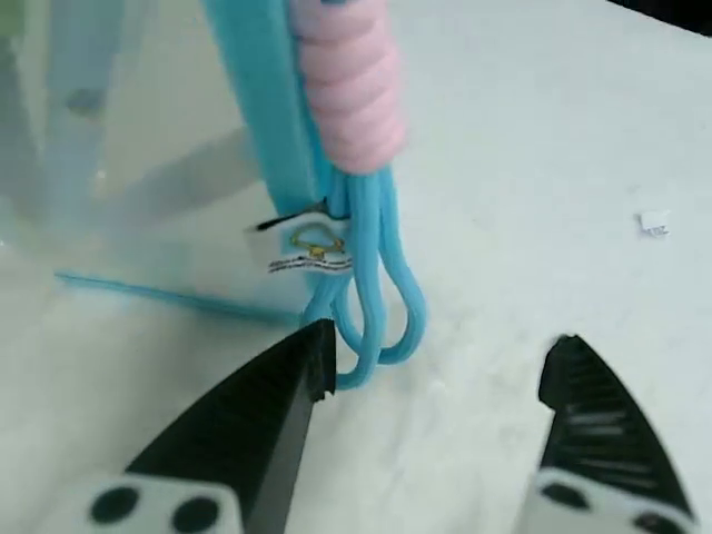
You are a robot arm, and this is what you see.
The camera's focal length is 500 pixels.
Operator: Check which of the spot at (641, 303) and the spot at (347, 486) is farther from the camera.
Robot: spot at (641, 303)
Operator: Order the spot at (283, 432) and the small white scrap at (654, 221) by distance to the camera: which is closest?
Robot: spot at (283, 432)
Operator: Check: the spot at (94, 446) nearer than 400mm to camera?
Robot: Yes
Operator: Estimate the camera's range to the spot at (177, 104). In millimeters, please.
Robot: 264
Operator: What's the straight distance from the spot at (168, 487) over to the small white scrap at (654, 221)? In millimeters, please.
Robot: 235
